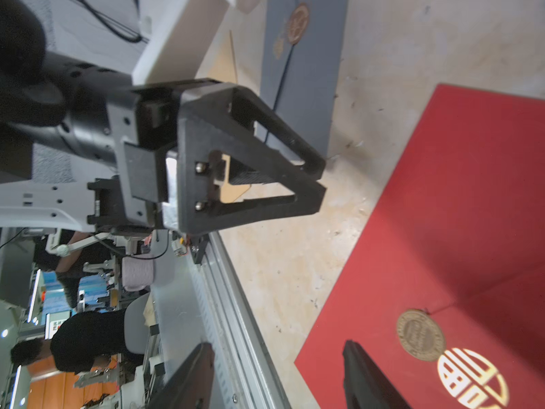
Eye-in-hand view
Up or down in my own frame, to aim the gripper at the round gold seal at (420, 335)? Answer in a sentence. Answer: The gripper should go down.
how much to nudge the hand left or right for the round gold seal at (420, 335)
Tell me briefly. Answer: Something like 7.7 centimeters to the right.
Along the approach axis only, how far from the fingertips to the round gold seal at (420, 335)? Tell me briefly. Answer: 2.3 centimeters from the fingertips.
